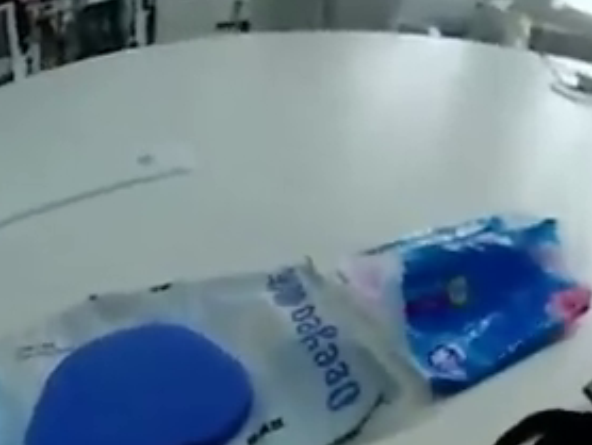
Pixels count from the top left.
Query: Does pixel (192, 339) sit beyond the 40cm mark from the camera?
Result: no
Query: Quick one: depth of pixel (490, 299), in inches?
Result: 9in
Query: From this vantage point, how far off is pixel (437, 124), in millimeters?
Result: 485mm
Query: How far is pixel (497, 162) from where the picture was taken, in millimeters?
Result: 413mm
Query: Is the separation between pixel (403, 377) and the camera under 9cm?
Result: no
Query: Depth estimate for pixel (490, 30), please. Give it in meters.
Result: 1.78m
